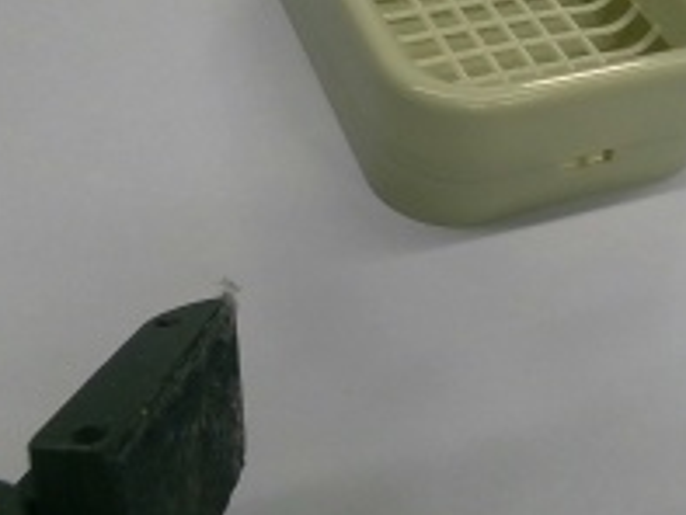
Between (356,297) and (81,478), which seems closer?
(81,478)

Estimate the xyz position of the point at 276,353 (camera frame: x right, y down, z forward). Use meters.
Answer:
(-0.013, 0.019, 0.149)

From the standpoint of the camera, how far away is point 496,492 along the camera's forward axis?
130 mm

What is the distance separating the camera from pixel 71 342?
151 millimetres

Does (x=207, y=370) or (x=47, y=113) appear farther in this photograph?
(x=47, y=113)

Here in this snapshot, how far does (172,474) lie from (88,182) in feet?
0.378

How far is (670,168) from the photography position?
0.177 metres

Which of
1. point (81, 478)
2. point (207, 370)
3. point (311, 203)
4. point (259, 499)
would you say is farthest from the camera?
point (311, 203)

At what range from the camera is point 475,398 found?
5.59 inches

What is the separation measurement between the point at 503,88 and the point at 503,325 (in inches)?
1.86

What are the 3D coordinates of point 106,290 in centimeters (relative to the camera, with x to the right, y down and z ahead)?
(-4.8, 0.7, 15.9)

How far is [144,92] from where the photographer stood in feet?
0.650

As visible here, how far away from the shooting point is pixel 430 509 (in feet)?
0.421

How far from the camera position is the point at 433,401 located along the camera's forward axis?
0.464ft

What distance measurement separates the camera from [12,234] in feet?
0.554

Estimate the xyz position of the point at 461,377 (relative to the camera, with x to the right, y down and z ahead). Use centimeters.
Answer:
(2.3, 2.3, 14.5)

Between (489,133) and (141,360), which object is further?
(489,133)

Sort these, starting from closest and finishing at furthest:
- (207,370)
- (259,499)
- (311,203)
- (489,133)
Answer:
(207,370), (259,499), (489,133), (311,203)

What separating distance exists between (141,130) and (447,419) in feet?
0.340

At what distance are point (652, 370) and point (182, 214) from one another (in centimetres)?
10.5

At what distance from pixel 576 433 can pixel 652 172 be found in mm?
72

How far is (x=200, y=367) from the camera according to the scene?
8.5 centimetres

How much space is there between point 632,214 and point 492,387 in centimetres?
5.9
